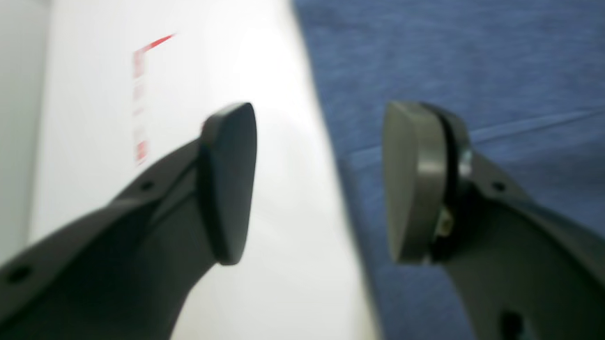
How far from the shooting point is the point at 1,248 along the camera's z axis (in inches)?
17.13

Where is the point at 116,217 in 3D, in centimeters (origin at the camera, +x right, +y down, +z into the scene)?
(-3.3, 0.8, 7.1)

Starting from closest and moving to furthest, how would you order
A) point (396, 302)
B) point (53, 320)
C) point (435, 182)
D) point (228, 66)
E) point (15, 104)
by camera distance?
point (53, 320)
point (435, 182)
point (396, 302)
point (228, 66)
point (15, 104)

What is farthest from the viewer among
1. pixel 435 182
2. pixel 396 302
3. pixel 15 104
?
pixel 15 104

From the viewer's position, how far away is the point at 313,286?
245mm

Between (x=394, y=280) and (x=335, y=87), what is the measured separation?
139 mm

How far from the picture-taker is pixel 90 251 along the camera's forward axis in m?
0.064

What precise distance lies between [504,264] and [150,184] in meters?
0.076

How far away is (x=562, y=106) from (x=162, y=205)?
21.2cm

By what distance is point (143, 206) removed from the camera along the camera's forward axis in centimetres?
7.6

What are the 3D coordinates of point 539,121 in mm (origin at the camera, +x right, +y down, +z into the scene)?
(132, -27, 201)

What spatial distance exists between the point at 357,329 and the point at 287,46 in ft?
0.707

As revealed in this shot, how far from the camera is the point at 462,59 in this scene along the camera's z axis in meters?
0.230

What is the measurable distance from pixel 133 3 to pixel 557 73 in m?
0.446

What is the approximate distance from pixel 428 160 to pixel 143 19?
0.433 m

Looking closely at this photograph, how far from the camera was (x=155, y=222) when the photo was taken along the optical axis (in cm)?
7.8

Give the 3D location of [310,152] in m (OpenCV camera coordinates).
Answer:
(0.006, -0.012, 0.269)

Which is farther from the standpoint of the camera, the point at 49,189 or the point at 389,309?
the point at 49,189

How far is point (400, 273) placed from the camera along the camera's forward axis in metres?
0.216

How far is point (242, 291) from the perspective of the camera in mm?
269

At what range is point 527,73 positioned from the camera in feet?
0.686

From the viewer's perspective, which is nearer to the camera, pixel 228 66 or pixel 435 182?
pixel 435 182

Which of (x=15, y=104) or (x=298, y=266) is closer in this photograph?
(x=298, y=266)
